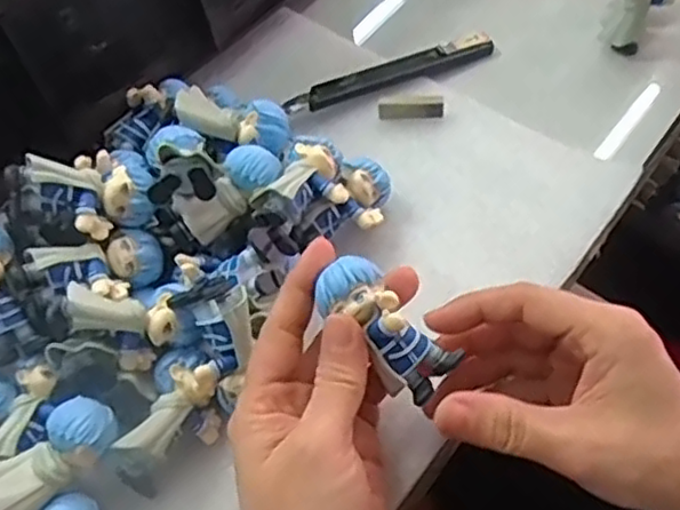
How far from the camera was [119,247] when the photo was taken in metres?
0.343

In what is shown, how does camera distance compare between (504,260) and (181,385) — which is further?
(504,260)

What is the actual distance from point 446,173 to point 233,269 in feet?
0.440

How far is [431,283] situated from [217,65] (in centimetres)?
21.2

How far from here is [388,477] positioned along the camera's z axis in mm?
309

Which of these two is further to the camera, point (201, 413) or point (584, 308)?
point (201, 413)

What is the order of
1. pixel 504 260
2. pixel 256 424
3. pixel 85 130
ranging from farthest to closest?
pixel 85 130, pixel 504 260, pixel 256 424

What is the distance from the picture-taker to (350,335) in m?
0.281

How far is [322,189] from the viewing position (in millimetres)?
358

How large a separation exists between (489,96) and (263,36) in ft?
0.501

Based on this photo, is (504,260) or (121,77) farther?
(121,77)

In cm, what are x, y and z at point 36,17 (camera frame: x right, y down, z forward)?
(-15.2, -11.9, 38.5)

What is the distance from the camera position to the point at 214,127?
1.254 ft

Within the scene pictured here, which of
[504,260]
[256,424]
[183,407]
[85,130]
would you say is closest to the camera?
[256,424]

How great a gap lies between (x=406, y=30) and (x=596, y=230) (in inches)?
7.68

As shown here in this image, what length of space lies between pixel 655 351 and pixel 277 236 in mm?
171

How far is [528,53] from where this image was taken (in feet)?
1.521

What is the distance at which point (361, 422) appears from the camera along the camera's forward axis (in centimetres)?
30.9

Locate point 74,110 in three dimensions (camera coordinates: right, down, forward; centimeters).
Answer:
(-14.8, -8.1, 42.6)

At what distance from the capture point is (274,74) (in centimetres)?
45.9

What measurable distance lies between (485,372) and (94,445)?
0.165m

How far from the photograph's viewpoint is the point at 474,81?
17.56 inches

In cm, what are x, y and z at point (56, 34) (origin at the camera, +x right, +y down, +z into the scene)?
(-14.7, -11.5, 39.9)
